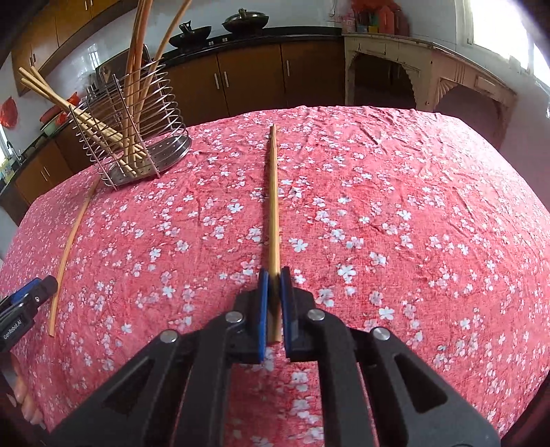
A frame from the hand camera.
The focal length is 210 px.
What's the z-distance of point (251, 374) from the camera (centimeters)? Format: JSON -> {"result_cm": 9.2}
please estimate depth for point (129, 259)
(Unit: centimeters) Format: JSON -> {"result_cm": 14.9}
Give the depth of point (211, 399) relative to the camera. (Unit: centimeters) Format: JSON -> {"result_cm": 3.8}
